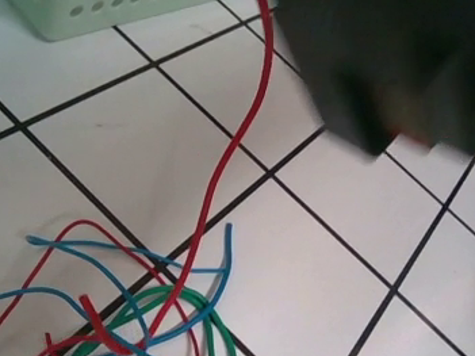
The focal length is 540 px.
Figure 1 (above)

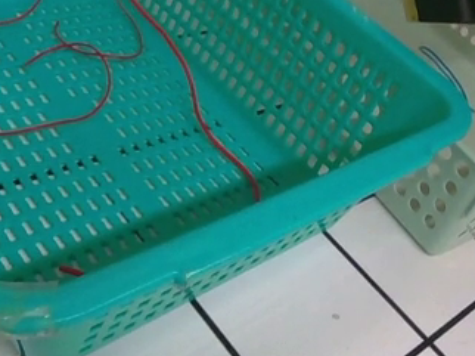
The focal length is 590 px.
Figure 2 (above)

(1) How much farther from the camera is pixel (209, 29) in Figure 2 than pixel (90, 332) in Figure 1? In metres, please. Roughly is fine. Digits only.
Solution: 0.20
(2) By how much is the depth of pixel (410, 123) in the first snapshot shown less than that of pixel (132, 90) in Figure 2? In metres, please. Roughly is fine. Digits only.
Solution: 0.35
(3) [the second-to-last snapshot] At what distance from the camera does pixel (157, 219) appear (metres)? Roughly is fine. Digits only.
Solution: 0.27
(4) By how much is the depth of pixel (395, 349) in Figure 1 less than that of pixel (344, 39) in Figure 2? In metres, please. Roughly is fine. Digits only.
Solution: 0.06
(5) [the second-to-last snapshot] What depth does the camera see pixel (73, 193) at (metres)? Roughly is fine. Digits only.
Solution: 0.26
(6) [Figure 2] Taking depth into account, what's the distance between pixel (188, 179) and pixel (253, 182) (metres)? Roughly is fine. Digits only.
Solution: 0.04
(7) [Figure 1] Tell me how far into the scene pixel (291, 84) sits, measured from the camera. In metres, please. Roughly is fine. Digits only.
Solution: 0.39
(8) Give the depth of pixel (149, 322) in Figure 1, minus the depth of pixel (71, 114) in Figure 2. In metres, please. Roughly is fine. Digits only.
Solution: -0.14
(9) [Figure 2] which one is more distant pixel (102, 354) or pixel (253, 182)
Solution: pixel (253, 182)
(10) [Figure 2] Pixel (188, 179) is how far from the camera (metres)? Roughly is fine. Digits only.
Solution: 0.36
